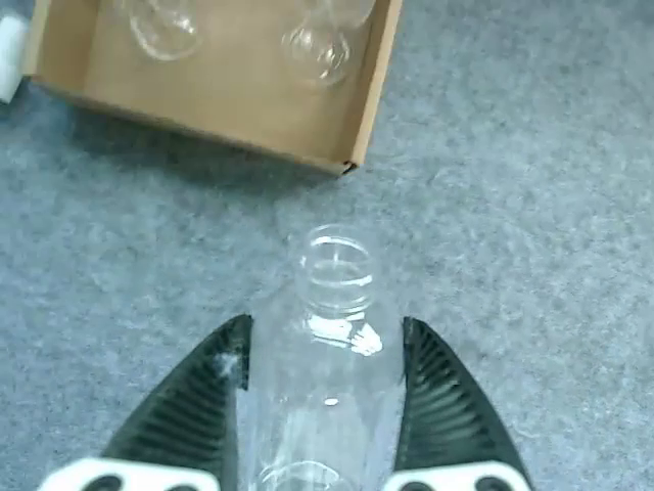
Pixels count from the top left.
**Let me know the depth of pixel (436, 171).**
From the viewpoint of this photo, pixel (436, 171) is 26 cm away.

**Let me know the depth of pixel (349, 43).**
The distance from the camera to pixel (349, 43) is 26 cm.

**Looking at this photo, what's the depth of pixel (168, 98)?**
The distance between the camera and pixel (168, 98) comes out to 24 cm.

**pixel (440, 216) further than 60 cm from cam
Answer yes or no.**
no

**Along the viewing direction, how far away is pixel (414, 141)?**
From where the picture was taken, pixel (414, 141) is about 26 cm away.

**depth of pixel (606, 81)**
The distance between the lens and pixel (606, 81) is 27 cm.

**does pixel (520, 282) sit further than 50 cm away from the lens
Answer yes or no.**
no

